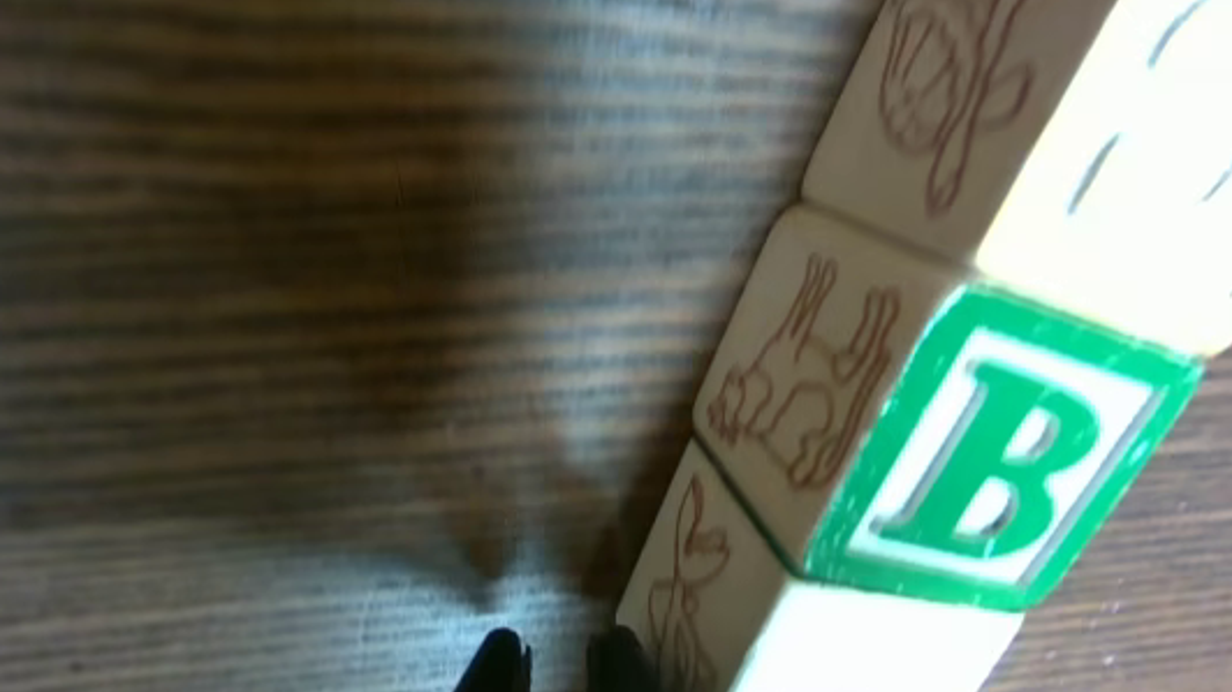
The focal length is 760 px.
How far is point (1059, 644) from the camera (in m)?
0.127
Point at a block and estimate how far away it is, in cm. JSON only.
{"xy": [932, 422], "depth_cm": 6.4}
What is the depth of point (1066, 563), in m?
0.074
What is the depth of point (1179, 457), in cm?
11.2
